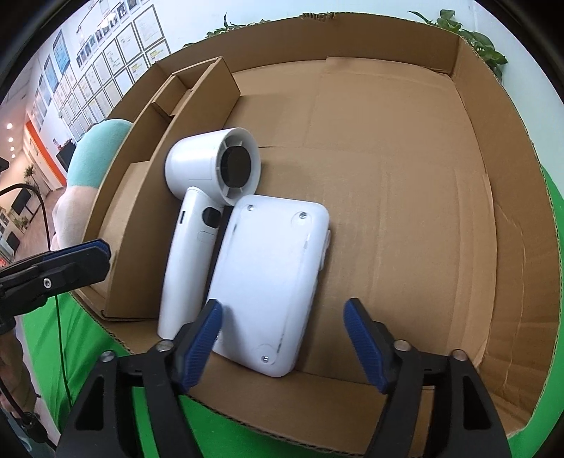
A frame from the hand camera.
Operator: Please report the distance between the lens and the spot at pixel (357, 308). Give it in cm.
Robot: 9.6
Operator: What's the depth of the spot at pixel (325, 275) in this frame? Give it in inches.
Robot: 4.9
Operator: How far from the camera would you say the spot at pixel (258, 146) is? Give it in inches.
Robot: 6.6
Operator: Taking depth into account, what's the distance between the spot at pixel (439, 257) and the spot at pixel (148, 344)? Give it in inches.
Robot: 7.4
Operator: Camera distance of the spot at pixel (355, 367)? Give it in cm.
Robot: 10.5
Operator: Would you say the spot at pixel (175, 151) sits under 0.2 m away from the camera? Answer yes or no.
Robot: Yes
